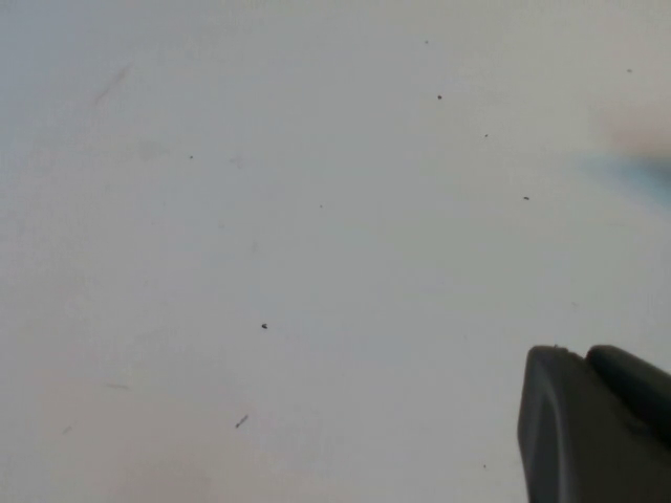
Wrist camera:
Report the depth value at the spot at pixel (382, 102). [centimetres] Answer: 41.4
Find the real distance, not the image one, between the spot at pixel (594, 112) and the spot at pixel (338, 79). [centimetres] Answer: 16.7
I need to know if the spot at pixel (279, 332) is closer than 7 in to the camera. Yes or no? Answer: no
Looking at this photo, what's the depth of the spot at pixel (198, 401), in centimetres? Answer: 26.9
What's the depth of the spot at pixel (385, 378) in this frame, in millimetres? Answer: 270
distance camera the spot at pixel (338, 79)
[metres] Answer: 0.435
